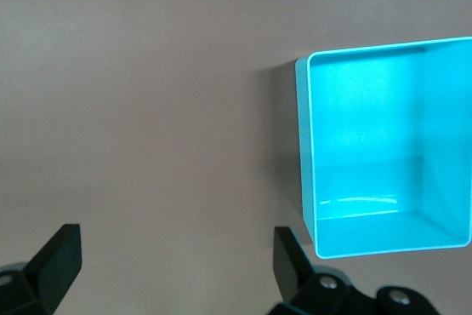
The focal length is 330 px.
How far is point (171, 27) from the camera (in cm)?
55.4
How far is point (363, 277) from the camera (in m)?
0.63
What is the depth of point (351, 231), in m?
0.57
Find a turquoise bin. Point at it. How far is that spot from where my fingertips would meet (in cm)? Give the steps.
Where the fingertips would meet: at (180, 232), depth: about 16.4 cm
Turquoise bin: at (385, 111), depth: about 57.8 cm
Ahead = object depth - fingertip depth = 57.8 - 16.4 = 41.4 cm
Right of the fingertips: about 33.6 cm
Down from the fingertips: about -6.3 cm
Straight-line distance = sqrt(ahead^2 + right^2 + down^2) = sqrt(41.4^2 + 33.6^2 + (-6.3)^2) = 53.7 cm
